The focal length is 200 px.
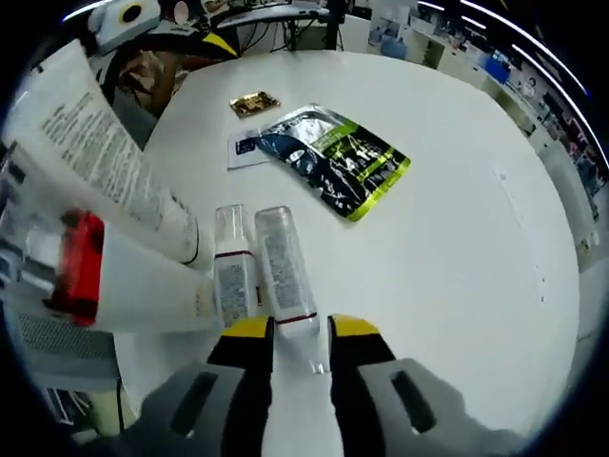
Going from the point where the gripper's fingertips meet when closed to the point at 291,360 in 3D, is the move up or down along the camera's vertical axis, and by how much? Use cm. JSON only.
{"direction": "down", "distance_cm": 4.3}

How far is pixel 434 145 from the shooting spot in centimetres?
21.9

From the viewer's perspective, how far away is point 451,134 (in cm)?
23.5

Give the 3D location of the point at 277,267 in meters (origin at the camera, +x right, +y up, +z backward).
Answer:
(-0.016, -0.025, -0.128)

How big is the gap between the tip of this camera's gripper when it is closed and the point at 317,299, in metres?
0.018

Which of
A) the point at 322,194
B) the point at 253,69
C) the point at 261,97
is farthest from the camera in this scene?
the point at 253,69

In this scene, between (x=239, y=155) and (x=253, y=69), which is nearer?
(x=239, y=155)

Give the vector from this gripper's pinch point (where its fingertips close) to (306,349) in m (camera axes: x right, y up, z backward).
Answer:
(-0.008, -0.035, -0.002)

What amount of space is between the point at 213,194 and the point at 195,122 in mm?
156

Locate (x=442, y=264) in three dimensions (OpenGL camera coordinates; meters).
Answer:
(0.133, -0.034, -0.154)

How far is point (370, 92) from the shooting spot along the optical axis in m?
0.270

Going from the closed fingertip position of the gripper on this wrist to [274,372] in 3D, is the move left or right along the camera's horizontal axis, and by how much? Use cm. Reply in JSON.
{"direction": "left", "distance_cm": 3.2}

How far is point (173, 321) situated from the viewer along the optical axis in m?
0.078

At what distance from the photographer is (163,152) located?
0.712 ft

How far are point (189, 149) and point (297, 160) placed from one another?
145 mm

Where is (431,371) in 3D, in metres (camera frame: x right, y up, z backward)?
(0.114, -0.126, -0.113)

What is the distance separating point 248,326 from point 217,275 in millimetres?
47

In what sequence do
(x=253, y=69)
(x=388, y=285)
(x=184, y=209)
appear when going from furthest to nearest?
(x=253, y=69), (x=388, y=285), (x=184, y=209)

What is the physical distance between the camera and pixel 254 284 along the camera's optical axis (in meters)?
0.125

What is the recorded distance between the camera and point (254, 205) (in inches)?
7.04

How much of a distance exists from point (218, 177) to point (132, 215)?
0.140 metres

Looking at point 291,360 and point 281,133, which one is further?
point 281,133

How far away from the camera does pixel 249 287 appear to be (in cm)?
12.3

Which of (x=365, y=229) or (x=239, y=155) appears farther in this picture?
(x=239, y=155)

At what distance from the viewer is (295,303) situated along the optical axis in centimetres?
11.8

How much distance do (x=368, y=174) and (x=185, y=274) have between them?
0.592 ft

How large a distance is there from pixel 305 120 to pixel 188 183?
15.7 centimetres
